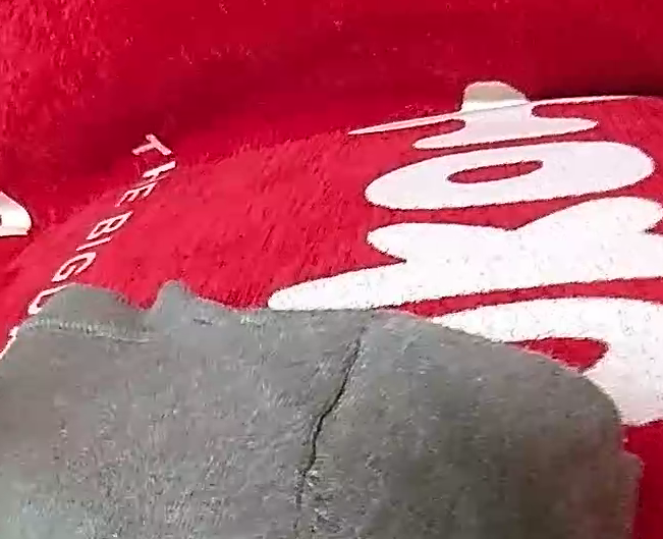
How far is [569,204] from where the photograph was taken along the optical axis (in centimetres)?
25.9

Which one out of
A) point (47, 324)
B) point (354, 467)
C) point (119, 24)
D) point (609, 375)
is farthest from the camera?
point (119, 24)

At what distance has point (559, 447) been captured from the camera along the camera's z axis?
12.6 cm

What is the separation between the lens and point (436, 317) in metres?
0.22

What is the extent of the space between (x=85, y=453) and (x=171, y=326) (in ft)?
0.19

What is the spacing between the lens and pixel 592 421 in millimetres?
130

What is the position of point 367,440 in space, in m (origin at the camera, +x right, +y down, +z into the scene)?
(0.008, 0.037, 0.134)

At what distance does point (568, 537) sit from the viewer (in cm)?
11.3

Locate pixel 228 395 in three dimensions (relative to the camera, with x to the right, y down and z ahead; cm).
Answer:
(-2.7, 3.3, 16.3)

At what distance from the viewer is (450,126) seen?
14.38 inches

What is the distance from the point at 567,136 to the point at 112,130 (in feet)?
1.06

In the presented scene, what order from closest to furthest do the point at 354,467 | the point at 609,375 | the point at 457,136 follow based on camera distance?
the point at 354,467, the point at 609,375, the point at 457,136

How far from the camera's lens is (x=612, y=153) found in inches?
11.42

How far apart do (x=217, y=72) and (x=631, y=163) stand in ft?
0.84

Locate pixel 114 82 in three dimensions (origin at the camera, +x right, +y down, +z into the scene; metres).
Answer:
(-0.149, -0.141, 0.416)

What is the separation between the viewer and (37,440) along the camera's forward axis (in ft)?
0.58

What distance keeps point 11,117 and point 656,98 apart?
464mm

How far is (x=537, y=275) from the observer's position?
0.734ft

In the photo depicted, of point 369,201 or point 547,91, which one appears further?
point 547,91

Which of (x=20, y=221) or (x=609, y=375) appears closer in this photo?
(x=609, y=375)

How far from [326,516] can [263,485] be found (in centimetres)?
1.9

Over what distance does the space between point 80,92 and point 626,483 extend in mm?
433

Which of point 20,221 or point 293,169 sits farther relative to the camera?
point 20,221
